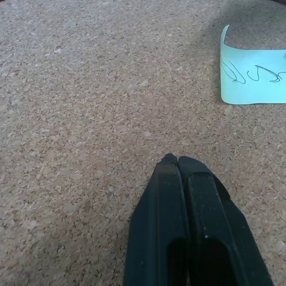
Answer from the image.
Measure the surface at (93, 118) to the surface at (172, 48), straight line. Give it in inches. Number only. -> 3.0
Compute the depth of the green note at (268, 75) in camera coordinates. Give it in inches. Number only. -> 5.5
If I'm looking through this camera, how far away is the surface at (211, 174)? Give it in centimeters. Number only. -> 7.9
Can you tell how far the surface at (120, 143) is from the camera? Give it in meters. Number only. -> 0.113
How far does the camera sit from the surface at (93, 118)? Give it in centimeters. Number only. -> 12.2
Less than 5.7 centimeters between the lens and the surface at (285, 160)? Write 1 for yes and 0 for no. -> 0
